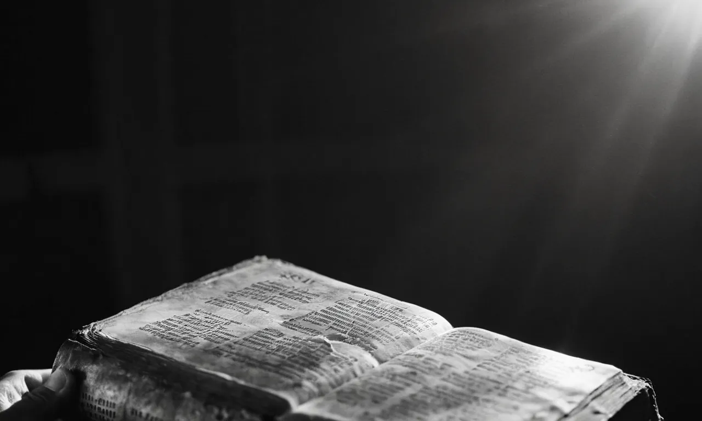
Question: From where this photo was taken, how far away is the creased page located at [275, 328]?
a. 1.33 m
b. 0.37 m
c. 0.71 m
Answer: c

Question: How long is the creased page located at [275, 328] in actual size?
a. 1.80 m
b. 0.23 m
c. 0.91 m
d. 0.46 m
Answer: b

